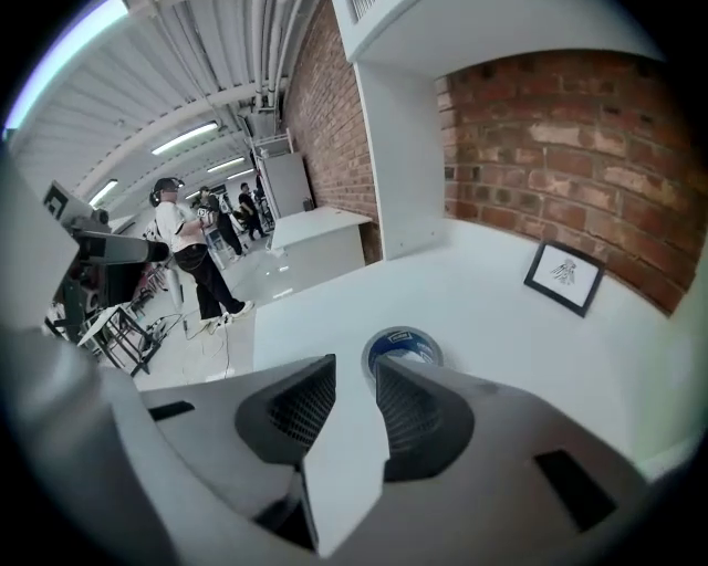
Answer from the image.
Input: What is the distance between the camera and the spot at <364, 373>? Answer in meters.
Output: 0.177
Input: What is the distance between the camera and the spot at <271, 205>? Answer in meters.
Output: 2.078
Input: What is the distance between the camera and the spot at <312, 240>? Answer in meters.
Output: 0.937
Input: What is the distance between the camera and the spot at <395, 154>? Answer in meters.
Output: 0.343
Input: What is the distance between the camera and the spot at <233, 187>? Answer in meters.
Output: 3.646
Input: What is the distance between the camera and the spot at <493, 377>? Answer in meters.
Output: 0.167
